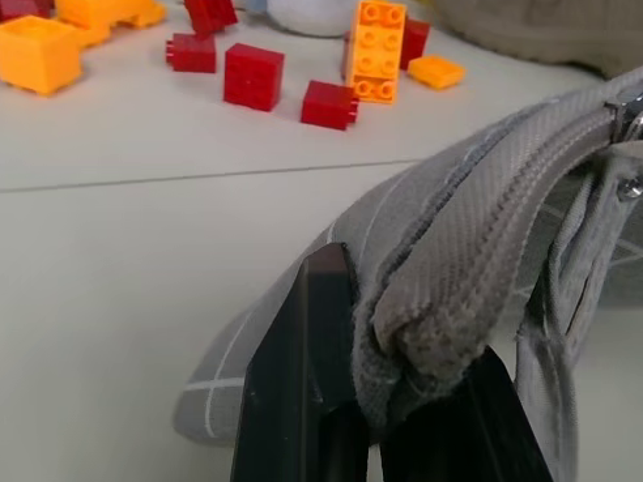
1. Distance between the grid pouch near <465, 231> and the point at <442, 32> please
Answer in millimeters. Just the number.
491
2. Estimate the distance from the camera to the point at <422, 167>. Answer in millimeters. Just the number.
78
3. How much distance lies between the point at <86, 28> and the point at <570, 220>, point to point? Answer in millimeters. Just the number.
341
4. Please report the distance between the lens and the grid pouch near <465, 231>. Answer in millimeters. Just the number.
61
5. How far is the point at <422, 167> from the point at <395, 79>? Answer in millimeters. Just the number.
275
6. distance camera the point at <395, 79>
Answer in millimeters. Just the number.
334
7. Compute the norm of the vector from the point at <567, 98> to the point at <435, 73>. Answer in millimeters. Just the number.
316
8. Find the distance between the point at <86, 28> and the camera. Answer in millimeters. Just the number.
327
